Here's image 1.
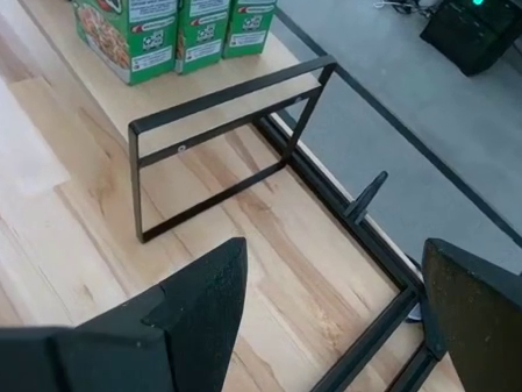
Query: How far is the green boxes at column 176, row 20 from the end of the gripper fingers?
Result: About 25.1 centimetres straight-line.
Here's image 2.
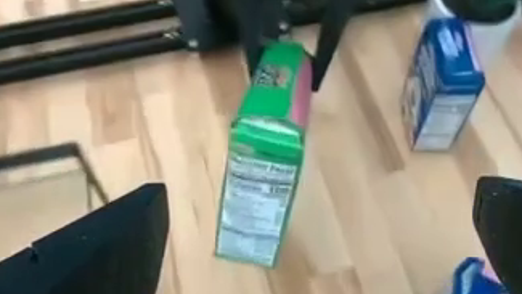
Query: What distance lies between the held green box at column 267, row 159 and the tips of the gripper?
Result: 15.5 centimetres.
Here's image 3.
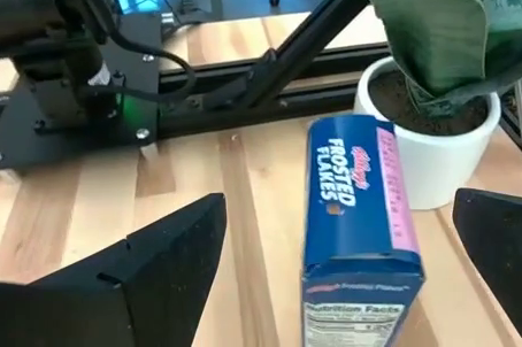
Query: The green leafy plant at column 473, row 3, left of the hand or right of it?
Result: Hmm, right.
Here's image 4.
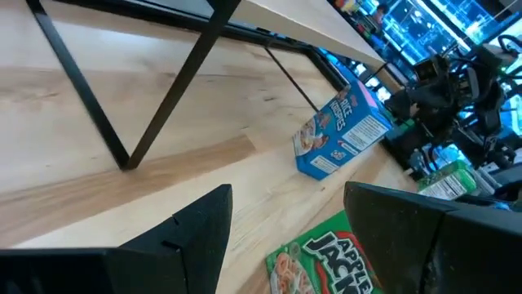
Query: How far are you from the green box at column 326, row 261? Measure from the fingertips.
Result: approx 10.3 centimetres
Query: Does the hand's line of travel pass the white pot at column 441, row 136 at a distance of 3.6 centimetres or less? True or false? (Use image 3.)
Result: false
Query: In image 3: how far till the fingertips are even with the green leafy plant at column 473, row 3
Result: 6.2 centimetres from the fingertips.
